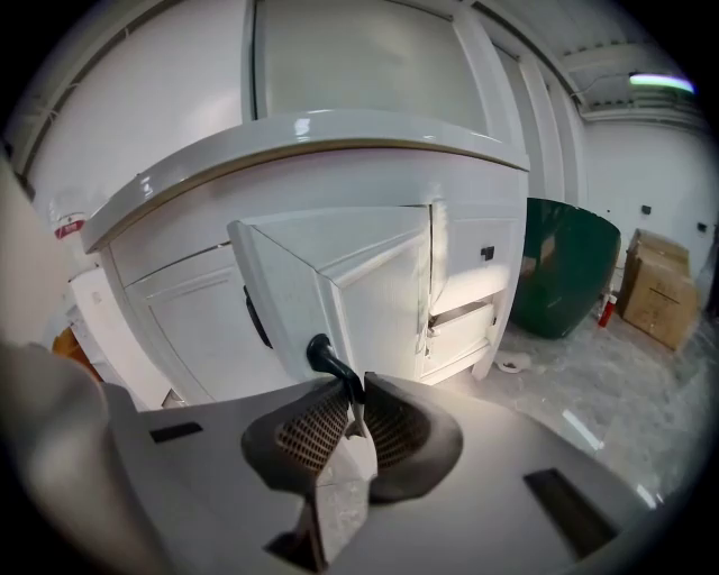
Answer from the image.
Input: Is the camera more than 40 centimeters away from the sink counter at pixel (x=302, y=139)? (Y/N)
Output: N
Input: For my depth test, please say which of the surface at (x=425, y=373) and the surface at (x=337, y=175) is the farther object. Answer in a sentence.
Output: From the camera's viewpoint, the farther of the surface at (x=425, y=373) and the surface at (x=337, y=175) is the surface at (x=425, y=373).
Input: How far does the sink counter at pixel (x=302, y=139) sit from the surface at (x=493, y=326), in cm? Answer in a sentence.
Output: The 3D distance between the surface at (x=493, y=326) and the sink counter at pixel (x=302, y=139) comes to 66.1 centimeters.
Input: Please estimate how far the surface at (x=420, y=180) lies from the surface at (x=337, y=175). Answer in cm. Answer in a sentence.
Output: The surface at (x=337, y=175) lies at a distance from the surface at (x=420, y=180) of about 12.8 centimeters.
Input: distance camera the surface at (x=238, y=148)
Answer in cm. Tell me briefly.
Output: The surface at (x=238, y=148) sits 13.7 centimeters from the camera.
Input: Distance, the surface at (x=483, y=307) to the surface at (x=393, y=183), in cm? Answer in a sentence.
Output: The estimated distance from the surface at (x=393, y=183) to the surface at (x=483, y=307) is 42.2 centimeters.
Input: camera to the surface at (x=483, y=307) distance pls
Answer in cm. Answer in a sentence.
Output: The surface at (x=483, y=307) appears at a camera distance of 42.7 centimeters.
